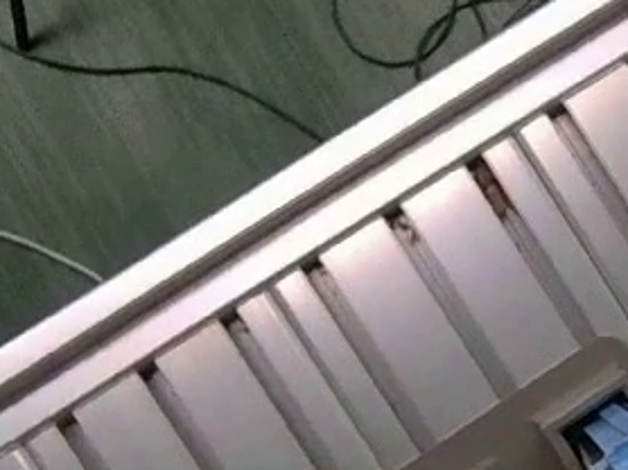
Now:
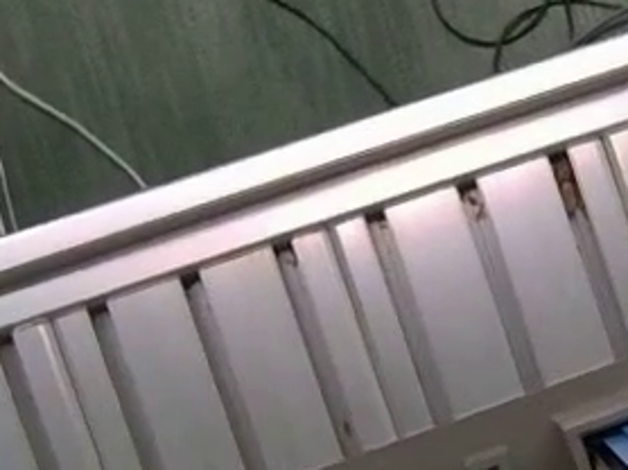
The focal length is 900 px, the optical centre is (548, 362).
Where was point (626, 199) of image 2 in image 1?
[552, 188]
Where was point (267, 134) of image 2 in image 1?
[214, 204]
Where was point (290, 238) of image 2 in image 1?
[234, 307]
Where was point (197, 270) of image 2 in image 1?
[153, 359]
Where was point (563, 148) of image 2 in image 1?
[478, 153]
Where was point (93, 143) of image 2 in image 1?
[48, 255]
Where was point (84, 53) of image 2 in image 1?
[17, 170]
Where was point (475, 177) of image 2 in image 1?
[399, 203]
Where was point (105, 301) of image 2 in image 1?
[70, 413]
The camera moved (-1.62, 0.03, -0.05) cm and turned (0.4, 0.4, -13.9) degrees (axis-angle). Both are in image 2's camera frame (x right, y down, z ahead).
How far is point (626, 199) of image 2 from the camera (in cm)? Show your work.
Match in image 1: (552, 188)
Lens distortion: small
Without the rotation = (552, 188) rotated by (-0.4, -0.4, 13.9) degrees = (587, 200)
Parallax in x = 587 − 626 = -39 px
Pixels from centre = 587 − 548 = 39 px
Depth = (focal length × move right − pixels from centre × move ahead) ÷ parallax = (900 × (-1.62) − 39 × (-0.05)) ÷ (-39) = (-1458 − (-1.95)) ÷ (-39) = -1456.05 ÷ (-39) = 37.3 cm
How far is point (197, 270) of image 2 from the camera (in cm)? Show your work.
Match in image 1: (153, 359)
Lens distortion: small
Without the rotation = (153, 359) rotated by (-0.4, -0.4, 13.9) degrees = (157, 269)
Parallax in x = 157 − 197 = -40 px
Pixels from centre = 157 − 548 = -391 px
Depth = (focal length × move right − pixels from centre × move ahead) ÷ parallax = (900 × (-1.62) − (-391) × (-0.05)) ÷ (-40) = (-1458 − 19.55) ÷ (-40) = -1477.55 ÷ (-40) = 36.9 cm
